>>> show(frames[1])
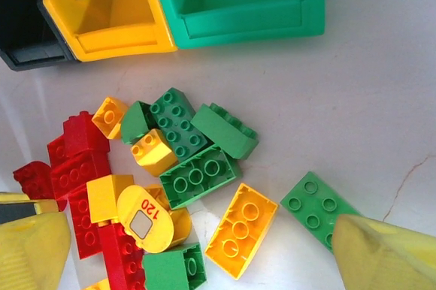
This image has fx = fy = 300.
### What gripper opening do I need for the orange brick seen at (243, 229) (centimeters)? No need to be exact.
3 centimeters

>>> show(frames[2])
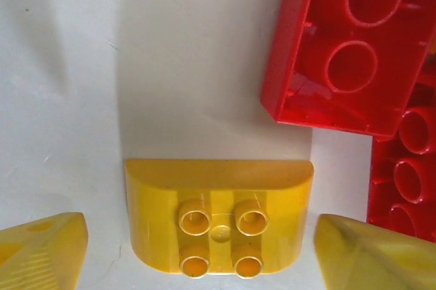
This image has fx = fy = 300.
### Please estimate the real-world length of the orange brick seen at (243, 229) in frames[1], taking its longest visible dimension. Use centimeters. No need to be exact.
6 centimeters

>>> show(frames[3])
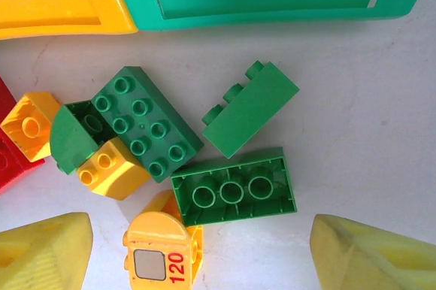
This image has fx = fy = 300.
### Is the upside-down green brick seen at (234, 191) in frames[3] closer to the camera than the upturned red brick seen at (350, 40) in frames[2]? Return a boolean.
false

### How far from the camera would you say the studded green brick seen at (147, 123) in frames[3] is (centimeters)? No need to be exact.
17 centimeters

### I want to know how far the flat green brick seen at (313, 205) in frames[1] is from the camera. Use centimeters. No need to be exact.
20 centimeters

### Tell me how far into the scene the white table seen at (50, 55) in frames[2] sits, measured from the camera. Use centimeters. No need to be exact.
9 centimeters

